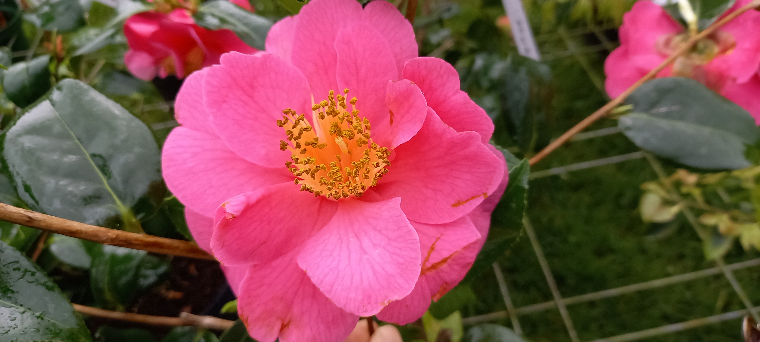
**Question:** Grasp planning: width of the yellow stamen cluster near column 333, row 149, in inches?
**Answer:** 1.5 inches

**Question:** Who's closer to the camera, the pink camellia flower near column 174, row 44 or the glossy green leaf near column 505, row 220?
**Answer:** The glossy green leaf

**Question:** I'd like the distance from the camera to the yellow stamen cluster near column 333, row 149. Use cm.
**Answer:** 18.1 centimetres

